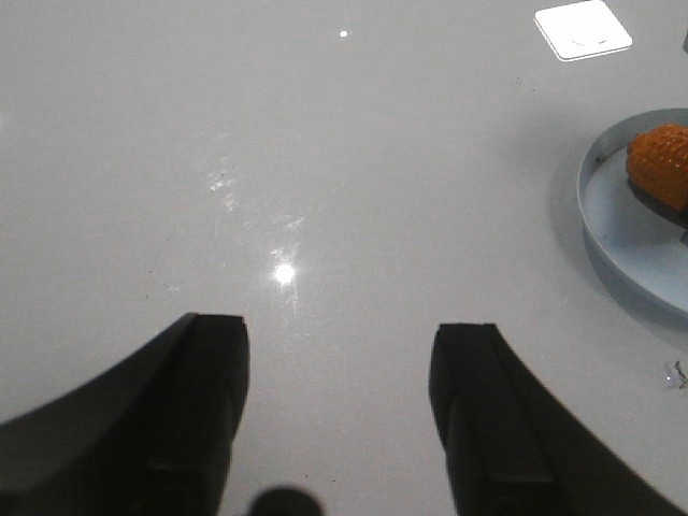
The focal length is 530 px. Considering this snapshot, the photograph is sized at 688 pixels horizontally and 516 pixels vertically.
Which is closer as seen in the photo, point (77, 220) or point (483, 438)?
point (483, 438)

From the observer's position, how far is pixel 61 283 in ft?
1.282

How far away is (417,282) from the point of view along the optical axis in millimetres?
368

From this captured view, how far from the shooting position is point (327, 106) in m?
0.470

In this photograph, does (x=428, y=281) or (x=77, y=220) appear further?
(x=77, y=220)

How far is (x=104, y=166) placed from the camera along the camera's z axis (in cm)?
45.2

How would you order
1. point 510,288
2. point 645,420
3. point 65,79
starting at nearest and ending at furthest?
point 645,420
point 510,288
point 65,79

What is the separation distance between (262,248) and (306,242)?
0.033 meters

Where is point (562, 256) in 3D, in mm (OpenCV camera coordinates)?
(152, 16, 371)

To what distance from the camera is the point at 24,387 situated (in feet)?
1.144

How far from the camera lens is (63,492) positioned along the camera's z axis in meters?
0.062

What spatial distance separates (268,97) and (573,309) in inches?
12.24

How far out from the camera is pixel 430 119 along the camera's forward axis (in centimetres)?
45.2

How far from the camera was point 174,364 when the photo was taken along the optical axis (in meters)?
0.095

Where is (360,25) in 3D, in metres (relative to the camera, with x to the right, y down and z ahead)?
(0.016, -0.209, 0.529)

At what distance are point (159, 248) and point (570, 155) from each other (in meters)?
0.327

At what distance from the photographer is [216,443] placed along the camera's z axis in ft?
0.282

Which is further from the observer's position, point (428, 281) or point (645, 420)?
point (428, 281)

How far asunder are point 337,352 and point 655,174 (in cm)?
24.9

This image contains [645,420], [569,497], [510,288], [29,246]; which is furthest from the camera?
[29,246]

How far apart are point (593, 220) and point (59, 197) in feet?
1.369

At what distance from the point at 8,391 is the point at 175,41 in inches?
14.07

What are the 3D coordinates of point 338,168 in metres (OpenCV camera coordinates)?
(-0.006, -0.054, 0.430)
